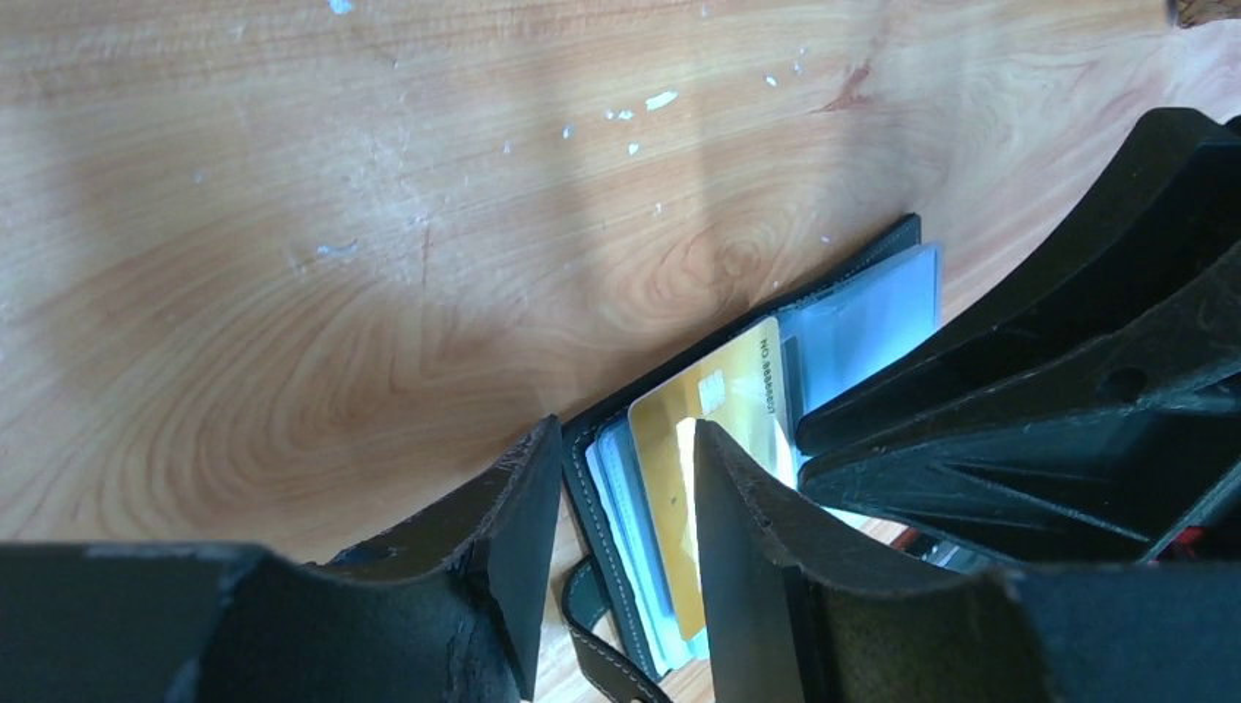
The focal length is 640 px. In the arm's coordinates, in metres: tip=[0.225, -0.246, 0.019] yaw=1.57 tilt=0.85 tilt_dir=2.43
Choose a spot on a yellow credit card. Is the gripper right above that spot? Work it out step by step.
Yellow credit card: pixel (726, 391)
Spot straight below the gripper: (606, 421)
Offset right in the image: about 0.038 m
Offset up in the image: about 0.001 m
Image right, in the arm's axes = (cos(yaw), sin(yaw)) = (cos(1.57), sin(1.57)) = (0.001, 1.000)
Image up, in the arm's axes = (-sin(yaw), cos(yaw)) = (-1.000, 0.001)
Move = offset right * image right + offset up * image up = 0.038 * (0.001, 1.000) + 0.001 * (-1.000, 0.001) = (-0.001, 0.038) m
New position = tip + move = (0.225, -0.246) + (-0.001, 0.038) = (0.224, -0.208) m
Length of the move = sqrt((-0.001)^2 + 0.038^2) = 0.038 m
Lined up (within 0.02 m)? 0.038 >= 0.02, so no
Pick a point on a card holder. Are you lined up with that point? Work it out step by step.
Card holder: pixel (600, 592)
Spot straight below the gripper: (606, 421)
Offset right in the image: about 0.001 m
Offset up in the image: about -0.052 m
Image right, in the arm's axes = (cos(yaw), sin(yaw)) = (cos(1.57), sin(1.57)) = (0.001, 1.000)
Image up, in the arm's axes = (-sin(yaw), cos(yaw)) = (-1.000, 0.001)
Move = offset right * image right + offset up * image up = 0.001 * (0.001, 1.000) + (-0.052) * (-1.000, 0.001) = (0.052, 0.001) m
New position = tip + move = (0.225, -0.246) + (0.052, 0.001) = (0.277, -0.245) m
Length of the move = sqrt(0.052^2 + 0.001^2) = 0.052 m
Lined up (within 0.02 m)? 0.052 >= 0.02, so no
